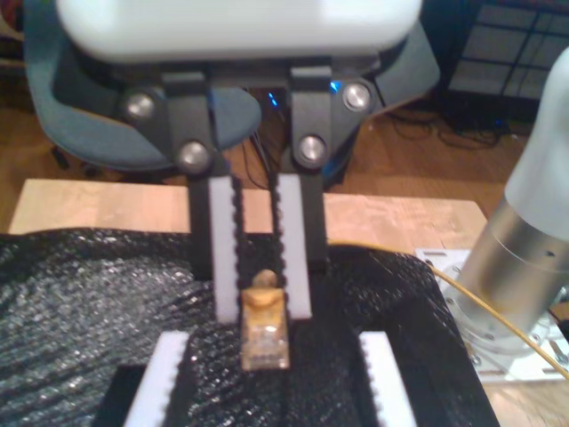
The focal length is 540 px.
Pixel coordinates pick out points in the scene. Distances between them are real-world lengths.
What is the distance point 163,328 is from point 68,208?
26.6cm

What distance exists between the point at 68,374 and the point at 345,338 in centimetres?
21.9

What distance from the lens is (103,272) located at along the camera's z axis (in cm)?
46.6

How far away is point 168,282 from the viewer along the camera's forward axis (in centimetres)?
47.2

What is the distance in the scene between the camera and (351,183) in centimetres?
205.9

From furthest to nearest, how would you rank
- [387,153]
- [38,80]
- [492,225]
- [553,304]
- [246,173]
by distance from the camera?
[387,153], [246,173], [38,80], [553,304], [492,225]

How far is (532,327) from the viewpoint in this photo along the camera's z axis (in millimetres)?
579

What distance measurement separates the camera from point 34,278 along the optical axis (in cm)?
44.9

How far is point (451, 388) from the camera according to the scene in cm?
44.3

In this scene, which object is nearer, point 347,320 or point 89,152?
point 347,320

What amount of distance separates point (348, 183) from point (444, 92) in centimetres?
76.6

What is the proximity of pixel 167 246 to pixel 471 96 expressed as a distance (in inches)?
89.93

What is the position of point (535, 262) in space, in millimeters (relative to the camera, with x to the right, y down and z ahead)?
(231, 42, 506)

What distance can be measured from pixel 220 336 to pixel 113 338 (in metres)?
0.083

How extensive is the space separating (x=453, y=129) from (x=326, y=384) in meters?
2.257

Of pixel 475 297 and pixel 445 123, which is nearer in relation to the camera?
pixel 475 297

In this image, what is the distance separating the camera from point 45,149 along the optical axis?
1.860 metres

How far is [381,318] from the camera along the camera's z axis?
0.487 m

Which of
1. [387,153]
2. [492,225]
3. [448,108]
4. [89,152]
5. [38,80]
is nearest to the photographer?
[492,225]

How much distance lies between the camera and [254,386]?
0.416m

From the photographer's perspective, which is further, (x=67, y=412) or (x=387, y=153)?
(x=387, y=153)

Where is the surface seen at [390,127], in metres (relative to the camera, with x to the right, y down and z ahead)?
(0.465, -0.398, 2.404)

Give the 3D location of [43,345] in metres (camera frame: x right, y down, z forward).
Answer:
(-0.181, 0.096, 0.409)
